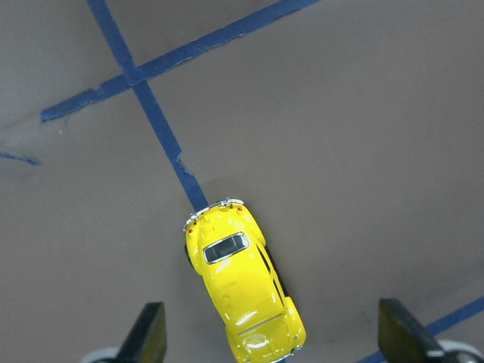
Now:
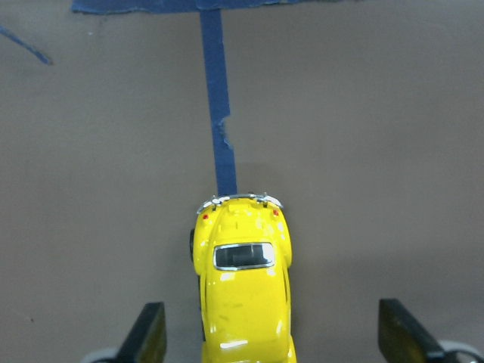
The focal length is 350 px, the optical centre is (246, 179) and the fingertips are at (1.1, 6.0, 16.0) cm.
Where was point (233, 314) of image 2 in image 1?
[231, 291]
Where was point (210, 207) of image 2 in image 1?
[191, 223]
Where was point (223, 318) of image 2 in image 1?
[225, 296]
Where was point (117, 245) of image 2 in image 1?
[134, 277]
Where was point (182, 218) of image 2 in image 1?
[175, 239]
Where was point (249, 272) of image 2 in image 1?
[233, 257]
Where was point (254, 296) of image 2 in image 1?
[242, 272]
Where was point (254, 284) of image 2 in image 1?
[239, 264]
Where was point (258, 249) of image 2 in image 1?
[236, 240]
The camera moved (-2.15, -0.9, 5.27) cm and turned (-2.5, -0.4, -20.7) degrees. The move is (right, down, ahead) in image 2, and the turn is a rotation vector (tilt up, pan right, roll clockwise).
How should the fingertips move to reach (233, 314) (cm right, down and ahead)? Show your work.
Same point in image 1: (231, 291)
Lens distortion: small
With the camera's turn undone = (231, 291) rotated by (2.5, 0.4, 20.7) degrees = (198, 263)
Shift in y = 263 - 314 = -51 px
Pixels from centre = 263 - 179 = 84 px
Depth = (focal length * move down - pixels from centre * move ahead) / shift = (350 * (-0.9) - 84 * 5.27) / (-51) = (-315 - 442.68) / (-51) = -757.68 / (-51) = 14.9 cm
Right of the camera = (x - centre x) * depth / focal length = (233 - 246) * 14.9 / 350 = -0.6 cm
Down from the camera = (y - centre y) * depth / focal length = (314 - 179) * 14.9 / 350 = 5.7 cm
Offset = (right, down, depth) - fingertips = (-0.6, 5.7, 14.9) - (1.1, 6.0, 16.0) = (-1.7, -0.3, -1.1) cm
Between the fingers? yes
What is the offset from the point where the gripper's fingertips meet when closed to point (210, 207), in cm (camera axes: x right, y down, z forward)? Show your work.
Same point in image 1: (191, 223)
Lens distortion: small
With the camera's turn undone = (191, 223) rotated by (2.5, 0.4, 20.7) degrees = (184, 186)
Shift in x = 184 - 210 = -26 px
Pixels from centre = 184 - 246 = -62 px
Depth = (focal length * move right - pixels from centre * move ahead) / shift = (350 * (-2.15) - (-62) * 5.27) / (-26) = (-752.5 - (-326.74)) / (-26) = -425.76 / (-26) = 16.4 cm
Right of the camera = (x - centre x) * depth / focal length = (210 - 246) * 16.4 / 350 = -1.7 cm
Down from the camera = (y - centre y) * depth / focal length = (207 - 179) * 16.4 / 350 = 1.3 cm
Offset = (right, down, depth) - fingertips = (-1.7, 1.3, 16.4) - (1.1, 6.0, 16.0) = (-2.8, -4.7, 0.4) cm
Between the fingers? no
